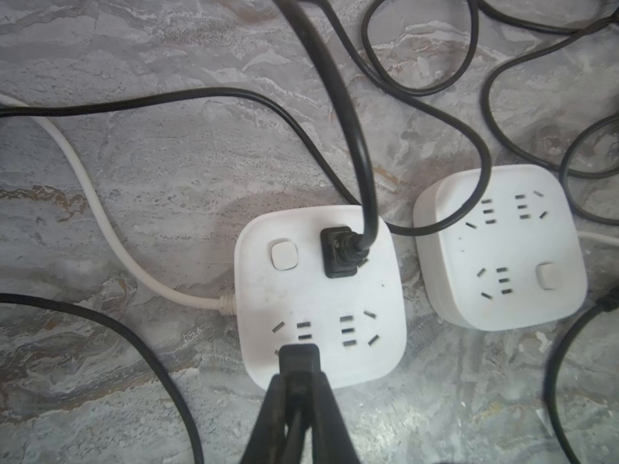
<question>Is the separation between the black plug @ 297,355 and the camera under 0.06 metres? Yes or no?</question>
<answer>no</answer>
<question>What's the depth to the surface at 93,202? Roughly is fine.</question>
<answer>I'd estimate 0.16 metres.</answer>
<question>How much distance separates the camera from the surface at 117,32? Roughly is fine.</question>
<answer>Roughly 0.19 metres from the viewpoint.</answer>
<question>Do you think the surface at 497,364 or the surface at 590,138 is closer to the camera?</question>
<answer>It looks like the surface at 497,364 is nearer.</answer>
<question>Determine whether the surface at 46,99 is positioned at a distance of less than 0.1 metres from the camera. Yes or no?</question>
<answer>no</answer>
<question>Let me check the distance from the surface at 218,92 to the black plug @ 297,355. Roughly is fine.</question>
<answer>Just about 0.18 metres.</answer>
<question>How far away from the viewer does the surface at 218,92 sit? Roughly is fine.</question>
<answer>The surface at 218,92 sits about 0.19 metres away.</answer>
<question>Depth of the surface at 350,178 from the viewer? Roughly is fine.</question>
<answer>I'd estimate 0.19 metres.</answer>
